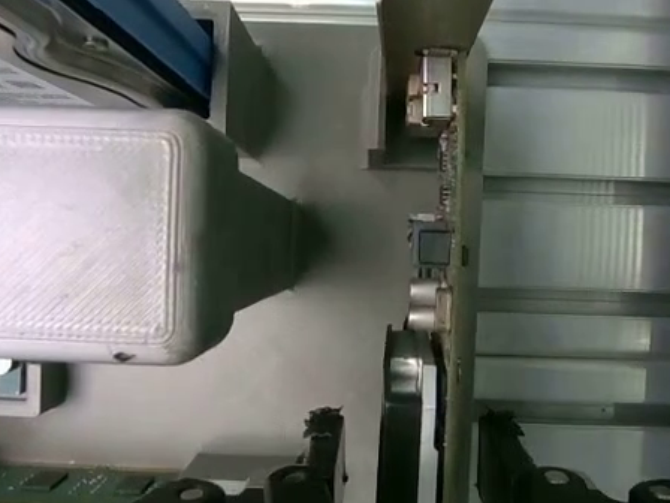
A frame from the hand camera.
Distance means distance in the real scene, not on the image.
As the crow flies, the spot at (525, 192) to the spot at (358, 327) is 7.6 cm.
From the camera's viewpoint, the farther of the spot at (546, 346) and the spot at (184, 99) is the spot at (546, 346).
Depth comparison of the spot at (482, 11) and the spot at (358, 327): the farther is the spot at (358, 327).
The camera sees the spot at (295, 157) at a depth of 20.6 cm.
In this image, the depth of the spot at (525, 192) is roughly 20.6 cm.
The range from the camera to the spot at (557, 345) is 20.6 cm.
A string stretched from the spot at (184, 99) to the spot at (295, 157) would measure 5.0 cm.
